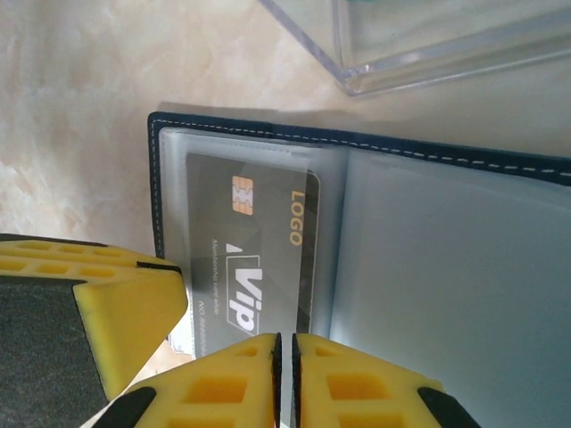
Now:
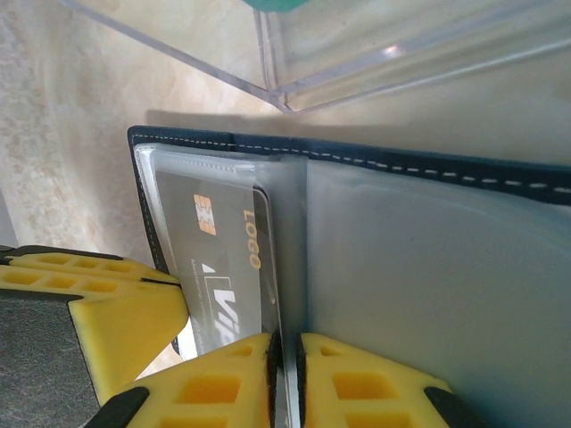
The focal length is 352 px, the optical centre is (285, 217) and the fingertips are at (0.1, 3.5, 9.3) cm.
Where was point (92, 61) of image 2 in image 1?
[97, 41]
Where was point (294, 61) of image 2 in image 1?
[361, 49]
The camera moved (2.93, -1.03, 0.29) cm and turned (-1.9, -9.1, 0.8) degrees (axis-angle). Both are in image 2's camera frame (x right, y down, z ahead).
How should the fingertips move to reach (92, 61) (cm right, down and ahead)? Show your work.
Same point in image 1: (97, 41)
Lens distortion: small
Without the rotation = (97, 41) rotated by (1.9, 9.1, -0.8) degrees = (159, 41)
Parallax in x = 159 − 92 = 67 px
Pixels from centre = 159 − 285 = -126 px
Depth = (focal length × move right − pixels from centre × move ahead) / parallax = (352 × 2.93 − (-126) × 0.29) / 67 = (1031.36 − (-36.54)) / 67 = 1067.9 / 67 = 15.9 cm
Right of the camera ≈ -8.8 cm
Down from the camera ≈ -7.2 cm
From the fingertips = (right, down, depth) − fingertips = (-8.8, -7.2, 15.9) − (0.1, 3.5, 9.3) = (-8.9, -10.7, 6.6) cm
Between the fingers? no
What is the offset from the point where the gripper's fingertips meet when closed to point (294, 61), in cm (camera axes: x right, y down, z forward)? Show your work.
Same point in image 1: (361, 49)
Lens distortion: small
Without the rotation = (361, 49) rotated by (1.9, 9.1, -0.8) degrees = (421, 24)
Parallax in x = 421 − 294 = 127 px
Pixels from centre = 421 − 285 = 136 px
Depth = (focal length × move right − pixels from centre × move ahead) / parallax = (352 × 2.93 − 136 × 0.29) / 127 = (1031.36 − 39.44) / 127 = 991.92 / 127 = 7.8 cm
Right of the camera = (x − centre x) × depth / focal length = (294 − 285) × 7.8 / 352 = 0.2 cm
Down from the camera = (y − centre y) × depth / focal length = (61 − 217) × 7.8 / 352 = -3.5 cm
From the fingertips = (right, down, depth) − fingertips = (0.2, -3.5, 7.8) − (0.1, 3.5, 9.3) = (0.1, -7.0, -1.5) cm
Between the fingers? no
